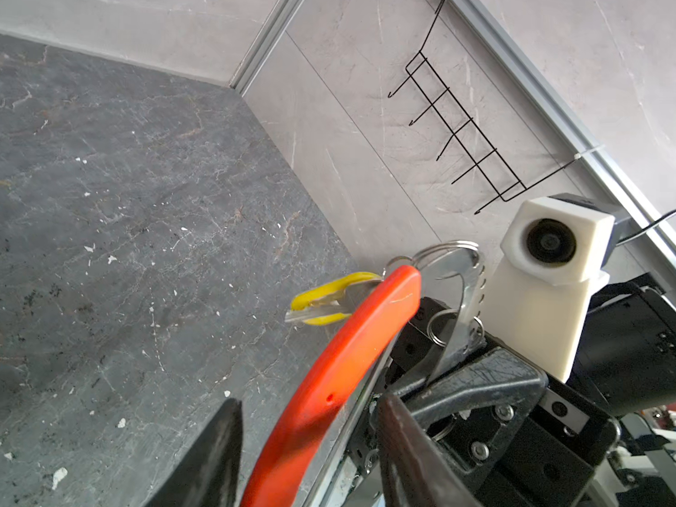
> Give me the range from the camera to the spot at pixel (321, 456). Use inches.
The spot at pixel (321, 456) sits about 16.4in away.
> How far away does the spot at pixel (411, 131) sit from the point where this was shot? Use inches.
The spot at pixel (411, 131) sits about 27.5in away.
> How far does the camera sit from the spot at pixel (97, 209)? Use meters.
Depth: 0.352m.
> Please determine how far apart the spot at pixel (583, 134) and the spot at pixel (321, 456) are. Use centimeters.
Roughly 65.2cm.
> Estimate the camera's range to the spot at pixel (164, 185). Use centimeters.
Its depth is about 44.7cm.
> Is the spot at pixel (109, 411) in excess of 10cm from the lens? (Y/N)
Y
